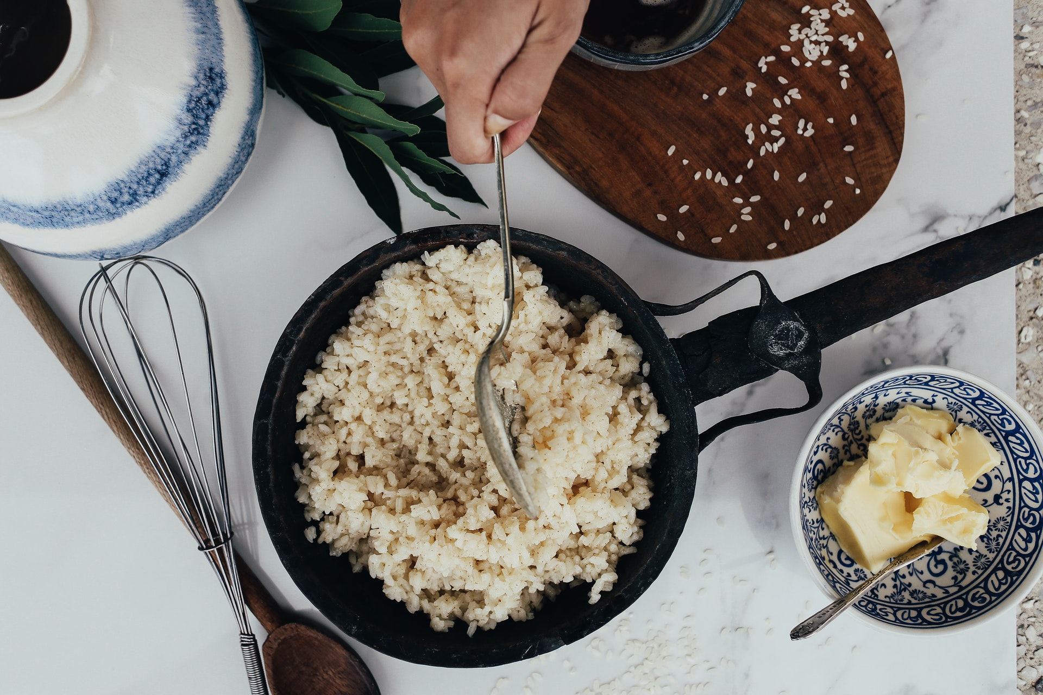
Query: Would the butter chunk @ (866, 516) go between two walls 1.1 inches apart? Reply YES or NO.
Result: NO
Query: Give the true size of the metal spoon @ (484, 386) along its longest axis.
Result: Approx. 7.2 inches
Query: Is the butter chunk @ (866, 516) nearer the camera than the spoon handle @ (505, 242), or is it the reverse?
Result: The spoon handle
Query: Work out how far the metal spoon @ (484, 386) is from the camera's viewpoint.
Result: Approx. 16.0 inches
